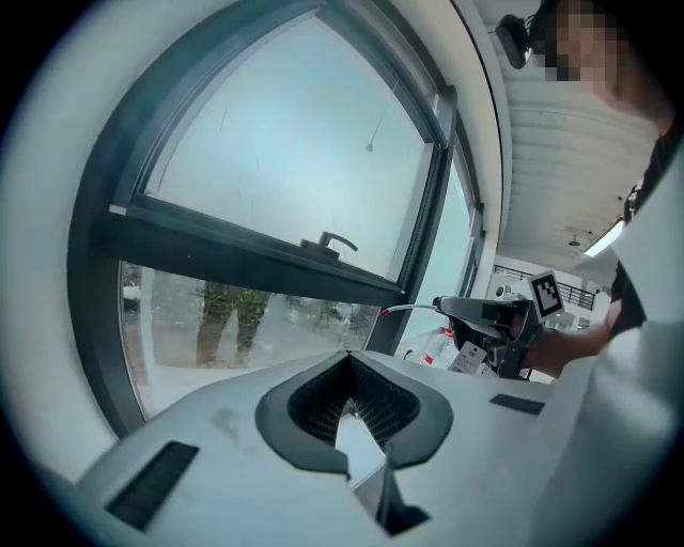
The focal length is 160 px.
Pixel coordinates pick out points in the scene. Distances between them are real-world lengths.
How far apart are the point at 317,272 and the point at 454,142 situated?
3.514 ft

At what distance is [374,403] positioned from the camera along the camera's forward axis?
0.076m

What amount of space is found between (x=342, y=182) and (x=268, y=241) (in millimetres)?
262

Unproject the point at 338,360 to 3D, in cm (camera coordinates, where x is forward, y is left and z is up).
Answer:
(9.4, 0.5, -5.6)

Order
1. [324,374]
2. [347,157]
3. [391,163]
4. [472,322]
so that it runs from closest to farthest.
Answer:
[324,374]
[472,322]
[347,157]
[391,163]

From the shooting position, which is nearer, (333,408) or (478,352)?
(333,408)

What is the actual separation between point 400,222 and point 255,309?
0.606 m

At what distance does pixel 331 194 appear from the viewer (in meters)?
0.395

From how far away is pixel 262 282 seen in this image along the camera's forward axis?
293 millimetres

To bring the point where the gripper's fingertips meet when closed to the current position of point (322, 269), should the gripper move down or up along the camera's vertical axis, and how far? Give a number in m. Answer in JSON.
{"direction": "up", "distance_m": 0.060}

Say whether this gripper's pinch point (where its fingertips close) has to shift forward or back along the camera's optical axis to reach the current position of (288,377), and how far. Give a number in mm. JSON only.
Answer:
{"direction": "back", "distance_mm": 40}

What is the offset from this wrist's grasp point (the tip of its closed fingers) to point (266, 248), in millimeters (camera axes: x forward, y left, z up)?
(166, 153, 97)

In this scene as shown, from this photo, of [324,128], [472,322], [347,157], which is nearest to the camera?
[472,322]

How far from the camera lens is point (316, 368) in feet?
0.270

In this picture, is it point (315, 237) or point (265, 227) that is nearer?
point (265, 227)

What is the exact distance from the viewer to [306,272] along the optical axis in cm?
35.2

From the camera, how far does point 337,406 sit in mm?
87

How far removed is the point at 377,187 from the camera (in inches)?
19.71

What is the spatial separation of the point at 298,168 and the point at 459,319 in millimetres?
433

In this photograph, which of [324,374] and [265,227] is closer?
[324,374]

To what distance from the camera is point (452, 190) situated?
1.096m

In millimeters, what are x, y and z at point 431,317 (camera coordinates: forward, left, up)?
(1344, -777, -416)

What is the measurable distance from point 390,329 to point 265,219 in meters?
0.635

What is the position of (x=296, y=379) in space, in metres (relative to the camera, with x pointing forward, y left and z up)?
(0.068, 0.024, -0.052)

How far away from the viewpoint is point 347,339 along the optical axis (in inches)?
26.97

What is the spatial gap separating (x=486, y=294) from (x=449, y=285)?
1588 millimetres

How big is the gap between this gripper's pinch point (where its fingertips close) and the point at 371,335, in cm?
68.9
